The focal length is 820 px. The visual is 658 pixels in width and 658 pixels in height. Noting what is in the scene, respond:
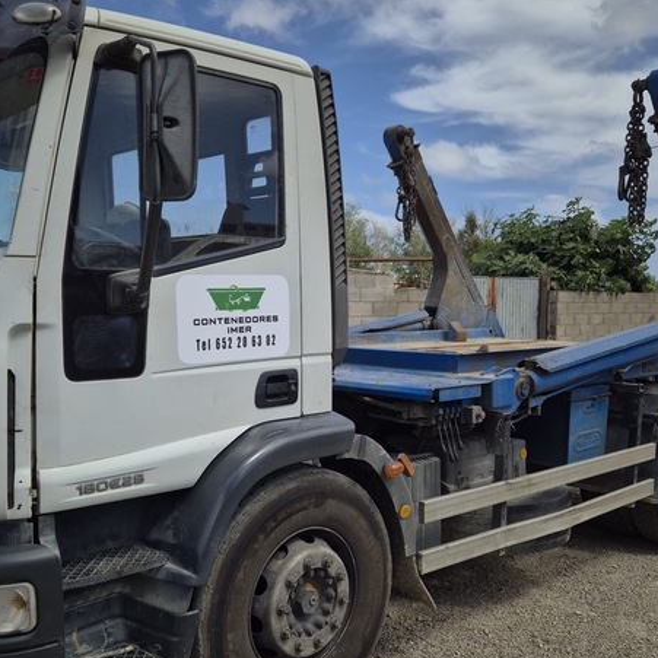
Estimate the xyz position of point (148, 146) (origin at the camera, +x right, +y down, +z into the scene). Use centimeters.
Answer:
(-55, -55, 249)

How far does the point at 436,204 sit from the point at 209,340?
3.64 m

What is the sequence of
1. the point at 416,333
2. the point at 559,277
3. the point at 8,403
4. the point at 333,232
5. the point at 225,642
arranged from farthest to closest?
the point at 559,277
the point at 416,333
the point at 333,232
the point at 225,642
the point at 8,403

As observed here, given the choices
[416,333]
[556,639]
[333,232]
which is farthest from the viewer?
[416,333]

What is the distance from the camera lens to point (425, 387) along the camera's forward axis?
3.86 meters

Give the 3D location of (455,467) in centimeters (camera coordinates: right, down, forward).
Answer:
(65, 71, 420)

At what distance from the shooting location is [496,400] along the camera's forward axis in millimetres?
4138

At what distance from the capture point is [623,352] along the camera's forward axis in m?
5.15

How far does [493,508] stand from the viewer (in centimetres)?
431

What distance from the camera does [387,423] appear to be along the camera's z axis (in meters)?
4.39

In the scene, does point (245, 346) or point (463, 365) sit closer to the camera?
point (245, 346)

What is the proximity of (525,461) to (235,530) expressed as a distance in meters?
2.38

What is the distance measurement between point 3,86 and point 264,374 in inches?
53.6

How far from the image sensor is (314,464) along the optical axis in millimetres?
3376

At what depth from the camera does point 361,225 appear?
26.4 meters

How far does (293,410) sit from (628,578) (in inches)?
117

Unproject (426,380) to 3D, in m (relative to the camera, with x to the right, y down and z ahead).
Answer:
(0.49, 0.26, 4.09)

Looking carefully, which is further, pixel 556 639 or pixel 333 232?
pixel 556 639

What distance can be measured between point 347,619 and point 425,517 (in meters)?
0.63

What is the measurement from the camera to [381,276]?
9658 mm

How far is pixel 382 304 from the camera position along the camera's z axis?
970 cm

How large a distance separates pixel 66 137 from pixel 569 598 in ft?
12.3

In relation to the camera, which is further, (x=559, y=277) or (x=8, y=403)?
(x=559, y=277)
